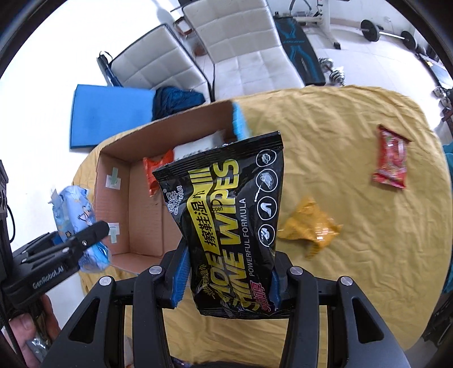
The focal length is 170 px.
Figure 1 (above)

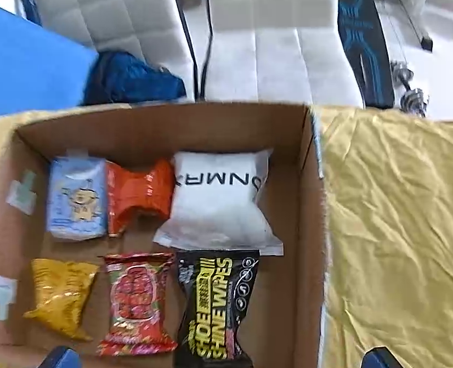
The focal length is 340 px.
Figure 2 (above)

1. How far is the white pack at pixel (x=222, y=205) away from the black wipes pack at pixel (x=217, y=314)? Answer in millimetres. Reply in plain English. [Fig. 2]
The white pack at pixel (x=222, y=205) and the black wipes pack at pixel (x=217, y=314) are 103 mm apart.
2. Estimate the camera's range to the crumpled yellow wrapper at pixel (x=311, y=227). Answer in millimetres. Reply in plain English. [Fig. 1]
The photo places the crumpled yellow wrapper at pixel (x=311, y=227) at a depth of 246 mm.
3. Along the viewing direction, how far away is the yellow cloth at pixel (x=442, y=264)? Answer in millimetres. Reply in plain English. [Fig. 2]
Seen from the camera, the yellow cloth at pixel (x=442, y=264) lies at a depth of 327 mm.
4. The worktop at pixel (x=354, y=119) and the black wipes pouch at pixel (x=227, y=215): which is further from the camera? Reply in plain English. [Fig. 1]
Comparing the black wipes pouch at pixel (x=227, y=215) and the worktop at pixel (x=354, y=119), the more distant object is the worktop.
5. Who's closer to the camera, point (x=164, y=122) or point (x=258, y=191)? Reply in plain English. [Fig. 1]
Comparing point (x=164, y=122) with point (x=258, y=191), the nearer to the camera is point (x=258, y=191).
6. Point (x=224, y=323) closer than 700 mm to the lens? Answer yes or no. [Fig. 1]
yes
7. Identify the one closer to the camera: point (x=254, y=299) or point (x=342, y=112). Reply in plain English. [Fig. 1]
Weighing point (x=254, y=299) against point (x=342, y=112) for camera distance, the nearer is point (x=254, y=299).
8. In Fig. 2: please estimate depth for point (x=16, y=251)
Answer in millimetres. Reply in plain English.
Along the camera's viewing axis, point (x=16, y=251) is 341 mm out.
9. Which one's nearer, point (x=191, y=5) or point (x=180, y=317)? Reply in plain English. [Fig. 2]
In the depth comparison of point (x=191, y=5) and point (x=180, y=317), the closer one is point (x=180, y=317).
